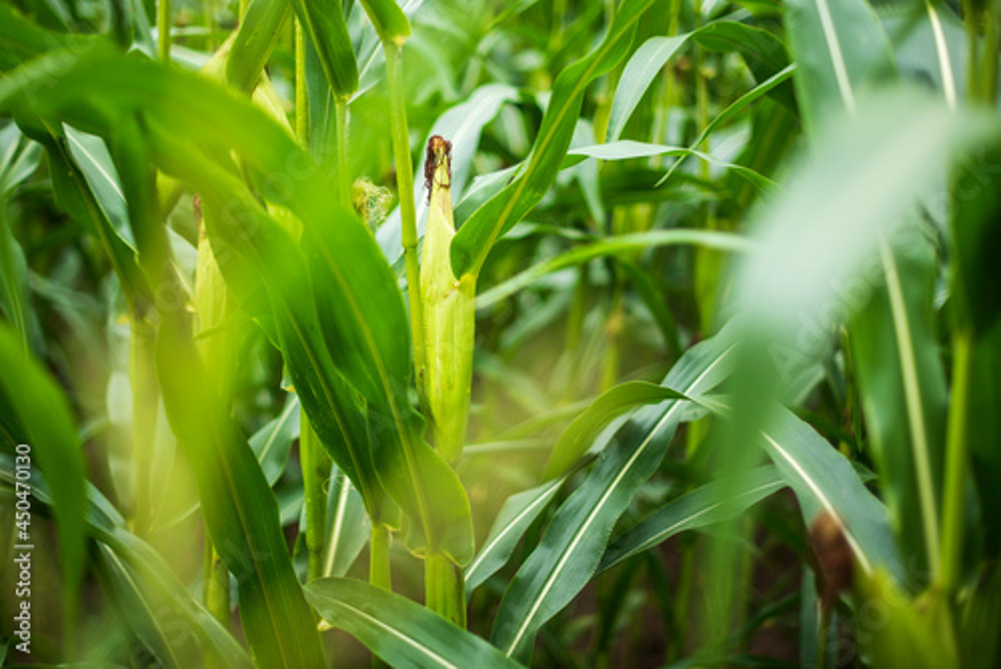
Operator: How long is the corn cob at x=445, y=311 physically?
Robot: 28.7 centimetres
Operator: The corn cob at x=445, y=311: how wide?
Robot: 4.2 centimetres
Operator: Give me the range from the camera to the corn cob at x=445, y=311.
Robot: 80.4 centimetres
